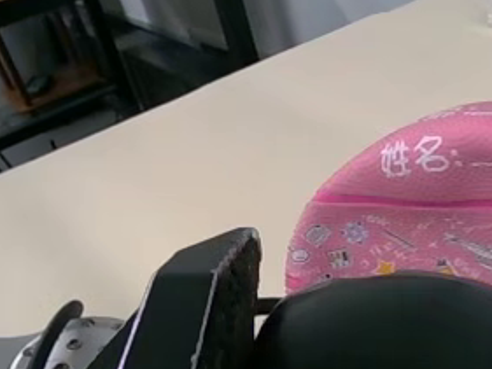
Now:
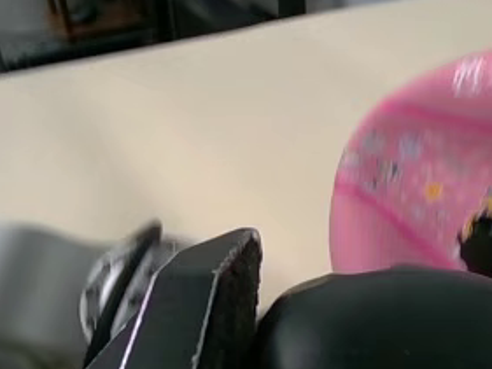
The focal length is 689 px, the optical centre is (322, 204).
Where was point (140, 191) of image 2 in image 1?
[113, 292]
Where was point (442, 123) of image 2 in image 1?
[380, 206]
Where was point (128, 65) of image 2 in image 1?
[82, 154]
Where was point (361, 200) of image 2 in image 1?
hidden
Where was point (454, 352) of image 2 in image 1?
on the gripper
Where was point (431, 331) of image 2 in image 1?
on the gripper
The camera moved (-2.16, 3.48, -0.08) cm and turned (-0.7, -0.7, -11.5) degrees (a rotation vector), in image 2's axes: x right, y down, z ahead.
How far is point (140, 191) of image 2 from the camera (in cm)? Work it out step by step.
Match in image 1: (113, 292)
Lens distortion: small
With the camera's turn undone = (113, 292) rotated by (0.7, 0.7, 11.5) degrees = (110, 241)
Disparity in y = 241 - 191 = 50 px
Pixels from centre = 241 - 204 = 37 px
Depth = (focal length · move down - pixels from centre · move ahead) / disparity = (689 · 3.48 - 37 · (-0.08)) / 50 = (2397.72 - (-2.96)) / 50 = 2400.68 / 50 = 48.0 cm
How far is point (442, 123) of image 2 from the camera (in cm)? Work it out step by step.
Match in image 1: (380, 206)
Lens distortion: small
With the camera's turn undone = (380, 206) rotated by (0.7, 0.7, 11.5) degrees = (388, 210)
Disparity in y = 210 - 123 = 87 px
Pixels from centre = 210 - 204 = 6 px
Depth = (focal length · move down - pixels from centre · move ahead) / disparity = (689 · 3.48 - 6 · (-0.08)) / 87 = (2397.72 - (-0.48)) / 87 = 2398.2 / 87 = 27.6 cm
